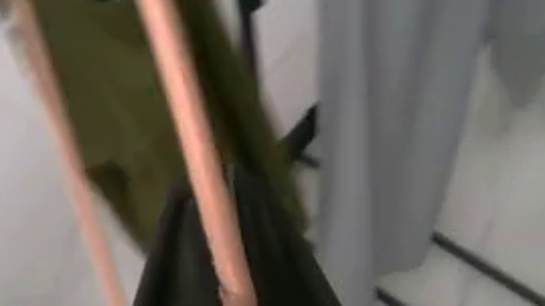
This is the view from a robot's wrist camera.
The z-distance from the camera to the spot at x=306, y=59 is 1.43 m.
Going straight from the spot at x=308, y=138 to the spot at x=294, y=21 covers 0.31 m.
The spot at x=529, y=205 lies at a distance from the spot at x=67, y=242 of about 0.84 m.
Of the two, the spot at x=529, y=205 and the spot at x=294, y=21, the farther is the spot at x=294, y=21.
